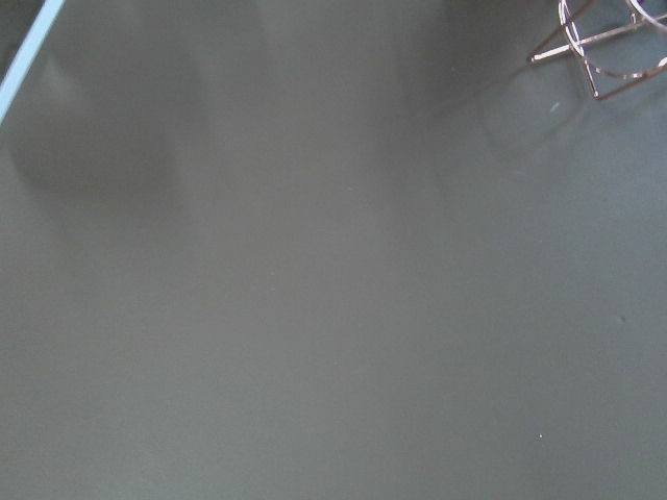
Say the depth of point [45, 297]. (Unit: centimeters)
36.1 cm
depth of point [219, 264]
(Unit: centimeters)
36.5 cm
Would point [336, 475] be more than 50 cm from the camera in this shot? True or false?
false
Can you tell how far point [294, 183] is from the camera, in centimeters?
36.5 cm
